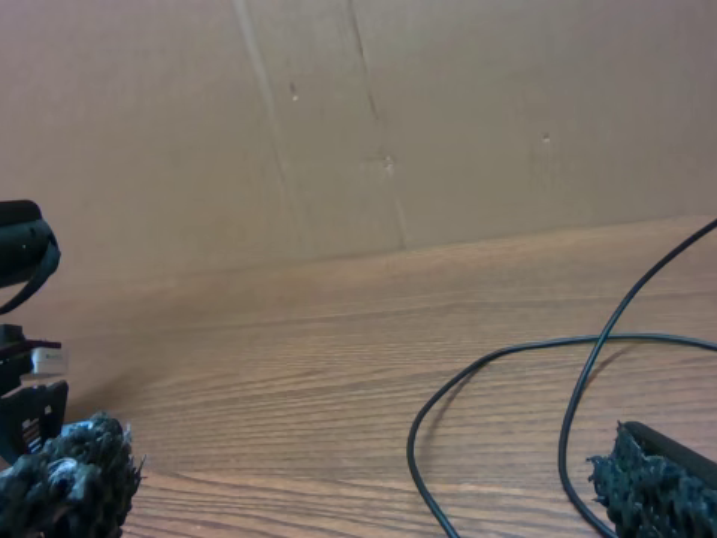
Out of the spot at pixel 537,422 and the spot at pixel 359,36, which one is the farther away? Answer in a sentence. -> Comparing the spot at pixel 537,422 with the spot at pixel 359,36, the object at greater depth is the spot at pixel 359,36.
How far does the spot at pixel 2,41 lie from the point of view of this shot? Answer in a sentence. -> Along the camera's viewing axis, the spot at pixel 2,41 is 67.8 centimeters out.
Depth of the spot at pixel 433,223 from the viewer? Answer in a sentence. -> The spot at pixel 433,223 is at a depth of 63.0 centimeters.
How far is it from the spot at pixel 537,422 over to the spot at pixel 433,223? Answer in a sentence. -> The Euclidean distance from the spot at pixel 537,422 to the spot at pixel 433,223 measures 34.0 centimeters.
